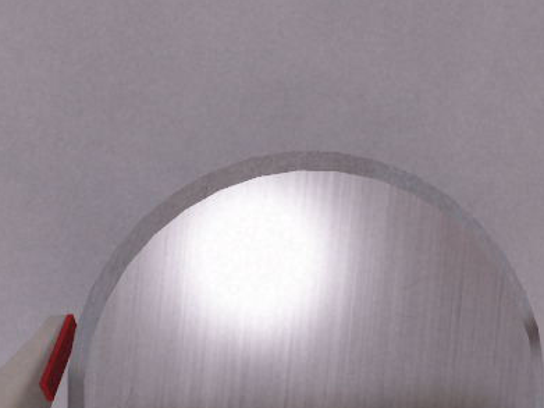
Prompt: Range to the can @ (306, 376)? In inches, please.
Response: 3.6 inches

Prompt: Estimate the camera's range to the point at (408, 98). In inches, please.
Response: 5.1 inches

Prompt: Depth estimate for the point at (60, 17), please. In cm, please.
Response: 12.9 centimeters

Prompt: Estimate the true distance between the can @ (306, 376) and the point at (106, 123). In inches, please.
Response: 2.9 inches

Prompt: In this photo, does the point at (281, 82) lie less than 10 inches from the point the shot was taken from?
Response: yes

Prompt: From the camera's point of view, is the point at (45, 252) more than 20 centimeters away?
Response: no

